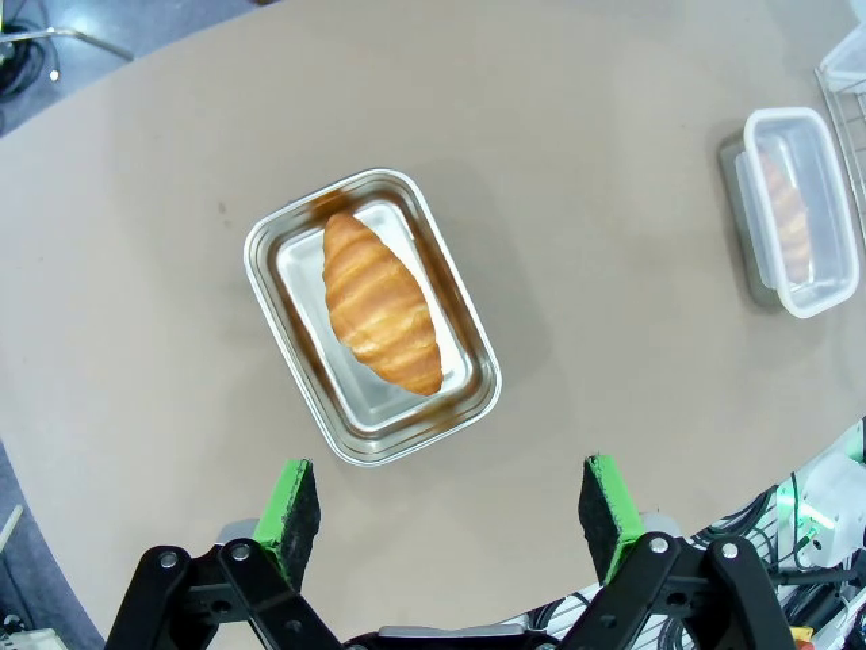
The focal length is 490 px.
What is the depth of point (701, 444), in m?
0.41
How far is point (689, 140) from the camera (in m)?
0.39
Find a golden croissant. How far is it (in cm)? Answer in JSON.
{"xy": [376, 305], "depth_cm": 32.8}
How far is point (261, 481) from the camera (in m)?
0.37
